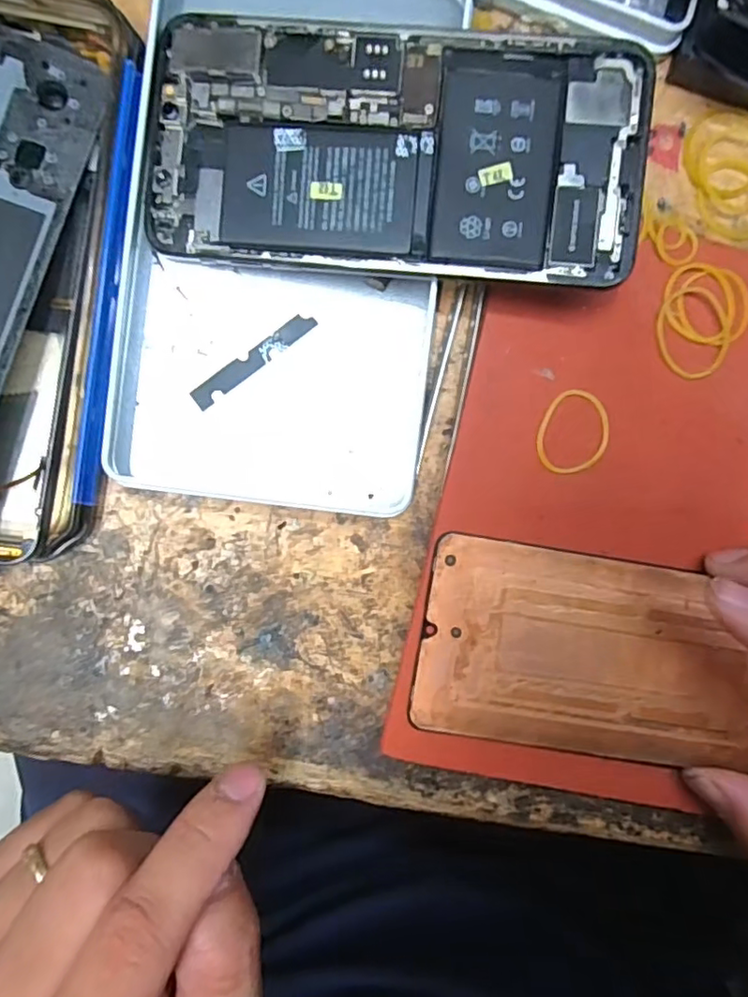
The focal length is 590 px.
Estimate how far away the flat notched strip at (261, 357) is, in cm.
20.1
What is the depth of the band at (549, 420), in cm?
20.9
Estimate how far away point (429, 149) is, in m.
0.187
